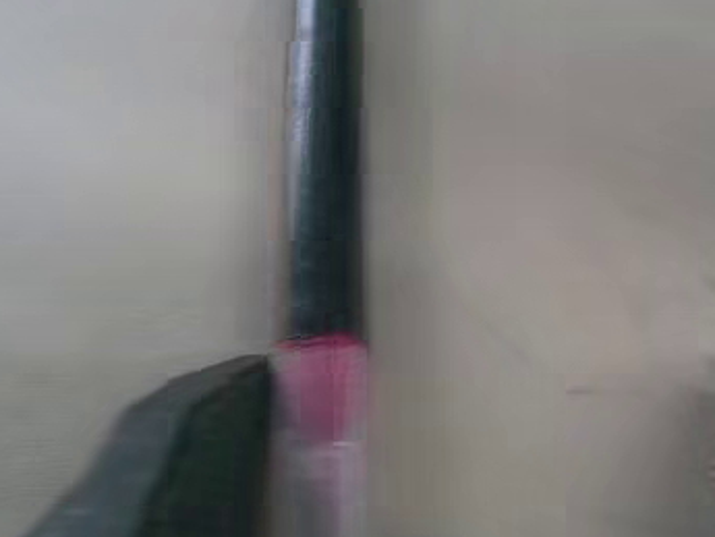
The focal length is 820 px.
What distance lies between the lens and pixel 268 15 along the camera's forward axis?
0.123 metres

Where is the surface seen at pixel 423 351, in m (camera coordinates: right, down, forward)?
(0.008, 0.010, 0.099)

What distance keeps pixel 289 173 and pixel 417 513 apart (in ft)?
0.150

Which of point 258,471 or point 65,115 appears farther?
point 65,115

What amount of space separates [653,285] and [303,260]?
0.146ft

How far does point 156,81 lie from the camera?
0.388 feet

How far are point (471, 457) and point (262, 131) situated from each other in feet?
0.170

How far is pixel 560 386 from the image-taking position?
0.096 meters

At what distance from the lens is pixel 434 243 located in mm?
107

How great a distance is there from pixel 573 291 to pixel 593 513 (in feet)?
0.094

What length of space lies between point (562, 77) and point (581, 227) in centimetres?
2.4

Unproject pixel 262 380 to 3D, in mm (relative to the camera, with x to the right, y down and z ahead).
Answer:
(-11, 13, 95)

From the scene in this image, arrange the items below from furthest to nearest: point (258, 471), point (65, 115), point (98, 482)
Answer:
point (65, 115)
point (258, 471)
point (98, 482)

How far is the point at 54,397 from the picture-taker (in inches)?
3.77

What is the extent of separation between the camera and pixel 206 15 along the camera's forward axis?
12.4 cm

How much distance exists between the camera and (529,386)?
3.81 inches

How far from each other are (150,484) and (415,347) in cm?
4.0

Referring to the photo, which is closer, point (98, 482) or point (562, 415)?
point (98, 482)

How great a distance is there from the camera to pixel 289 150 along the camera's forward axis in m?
0.109

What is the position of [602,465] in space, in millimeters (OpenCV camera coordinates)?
(28, 23, 90)

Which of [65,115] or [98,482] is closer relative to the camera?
[98,482]

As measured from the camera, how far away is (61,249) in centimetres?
10.6

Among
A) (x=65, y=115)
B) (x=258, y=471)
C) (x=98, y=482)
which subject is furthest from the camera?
(x=65, y=115)
